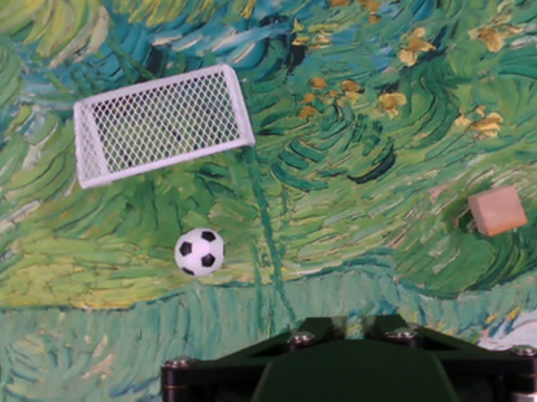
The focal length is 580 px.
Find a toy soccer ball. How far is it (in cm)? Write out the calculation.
Position in the image: (200, 245)
Edge pixels: (175, 252), (223, 252)
Span in the image = 223 - 175 = 48 px
Real span ≈ 3.4 cm
Depth = focal length × real span / span in the image = 580 × 3.4 / 48 = 41.1 cm
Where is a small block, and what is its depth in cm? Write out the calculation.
Position in the image: (497, 208)
Edge pixels: (473, 218), (520, 203)
Span in the image = √((520 - 473)² + (218 - 203)²) = 49 px
Real span ≈ 3.6 cm
Depth = focal length × real span / span in the image = 580 × 3.6 / 49 = 42.6 cm
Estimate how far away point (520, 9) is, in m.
0.466
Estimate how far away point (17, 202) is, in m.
0.443
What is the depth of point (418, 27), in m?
0.462
